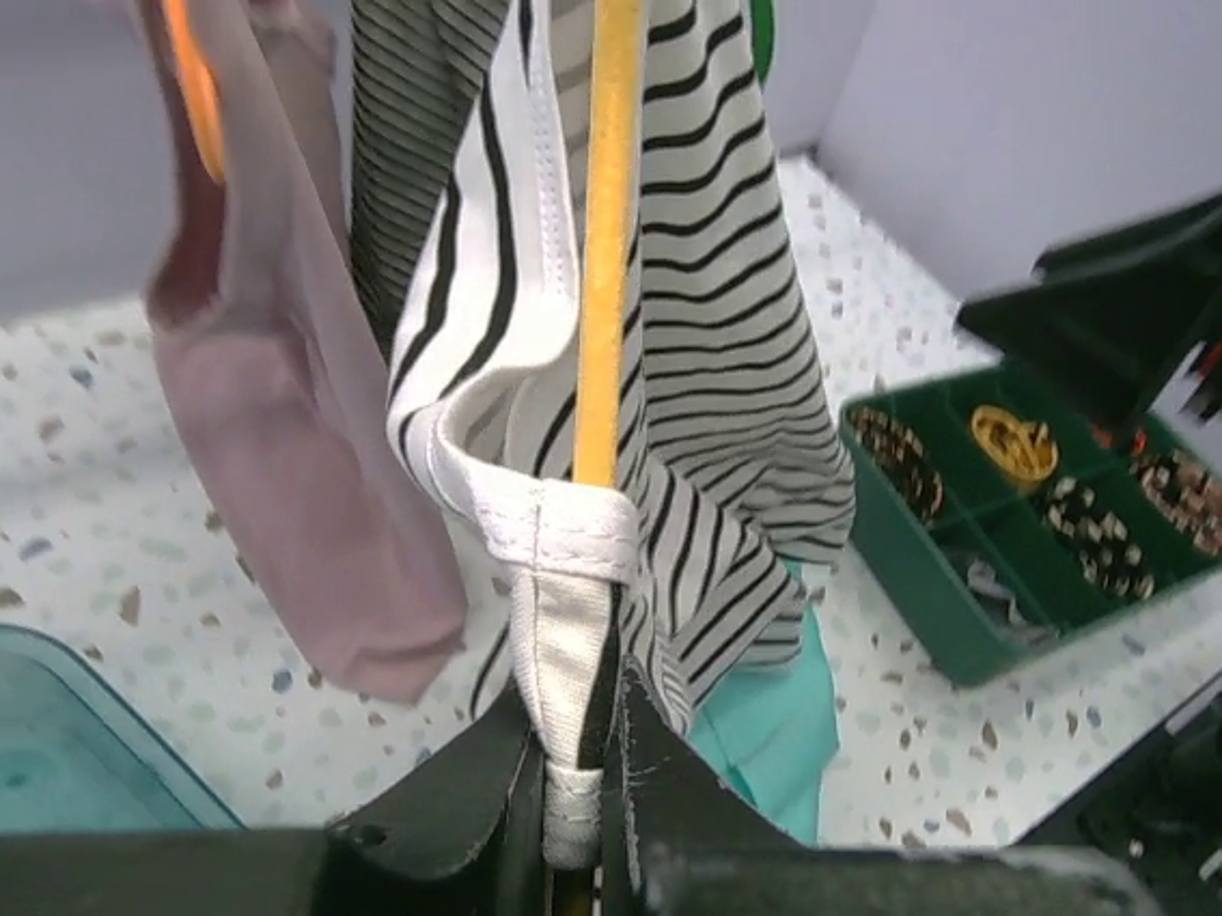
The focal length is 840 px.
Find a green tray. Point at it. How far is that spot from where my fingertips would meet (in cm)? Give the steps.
Where the fingertips would meet: at (587, 663), depth ≈ 14.8 cm
Green tray: at (988, 518), depth ≈ 65.7 cm
Ahead = object depth − fingertip depth = 65.7 − 14.8 = 50.9 cm
Right of the fingertips ≈ 28.5 cm
Down from the fingertips ≈ -2.9 cm
Straight-line distance = √(ahead² + right² + down²) = √(50.9² + 28.5² + (-2.9)²) = 58.4 cm
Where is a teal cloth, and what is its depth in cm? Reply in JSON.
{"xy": [766, 720], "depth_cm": 55.9}
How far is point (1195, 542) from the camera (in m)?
0.666
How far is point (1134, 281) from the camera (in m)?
0.279
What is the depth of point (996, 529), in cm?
66.8
